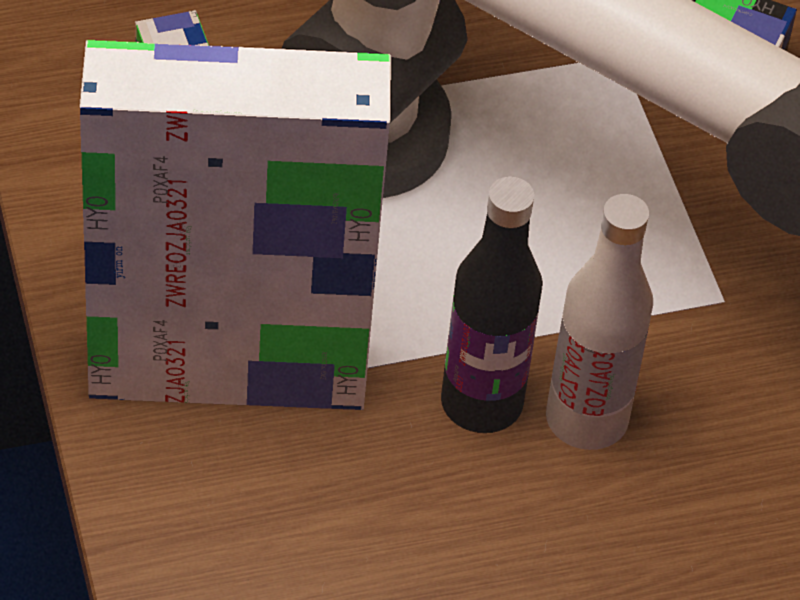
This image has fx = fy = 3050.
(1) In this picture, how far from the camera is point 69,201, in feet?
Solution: 7.5 feet.
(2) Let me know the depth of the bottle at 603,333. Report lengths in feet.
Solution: 6.8 feet.
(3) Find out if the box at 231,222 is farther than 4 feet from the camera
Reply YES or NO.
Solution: YES.
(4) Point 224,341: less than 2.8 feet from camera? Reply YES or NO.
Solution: NO.
